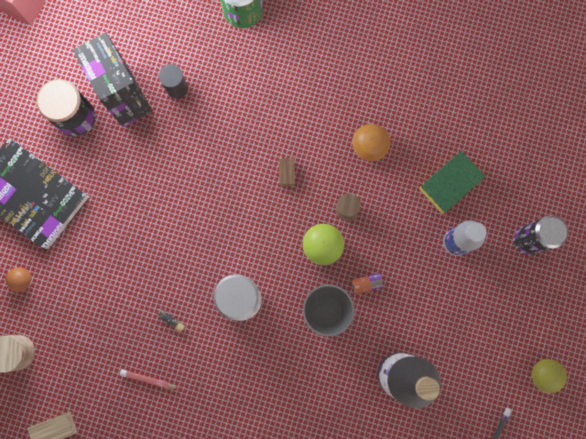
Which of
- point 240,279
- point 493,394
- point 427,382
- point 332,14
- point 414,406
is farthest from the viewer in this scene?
point 332,14

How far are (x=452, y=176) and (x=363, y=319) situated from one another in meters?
0.30

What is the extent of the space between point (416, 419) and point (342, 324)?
21.4 cm

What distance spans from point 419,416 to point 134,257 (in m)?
0.57

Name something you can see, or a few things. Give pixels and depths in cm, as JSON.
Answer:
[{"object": "pencil", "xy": [146, 380], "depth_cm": 132.4}, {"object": "sponge", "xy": [451, 182], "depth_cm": 135.4}]

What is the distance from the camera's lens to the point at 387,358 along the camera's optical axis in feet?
4.28

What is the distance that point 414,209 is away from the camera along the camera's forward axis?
4.506ft

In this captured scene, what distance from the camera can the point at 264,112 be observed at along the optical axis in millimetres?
1399

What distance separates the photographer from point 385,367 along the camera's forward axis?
1242 mm

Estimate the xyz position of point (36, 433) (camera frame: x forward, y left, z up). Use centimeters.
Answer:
(129.5, 43.5, -36.2)

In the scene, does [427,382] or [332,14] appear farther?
[332,14]

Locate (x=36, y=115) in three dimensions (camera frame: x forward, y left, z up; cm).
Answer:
(140.0, 47.0, 19.0)

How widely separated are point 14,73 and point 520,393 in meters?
1.08

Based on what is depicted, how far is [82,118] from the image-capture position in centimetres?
133.1

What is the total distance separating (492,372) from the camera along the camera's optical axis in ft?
4.38

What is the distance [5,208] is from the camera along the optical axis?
135.0cm

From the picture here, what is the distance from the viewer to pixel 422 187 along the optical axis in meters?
1.35

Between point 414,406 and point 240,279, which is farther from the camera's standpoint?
point 240,279
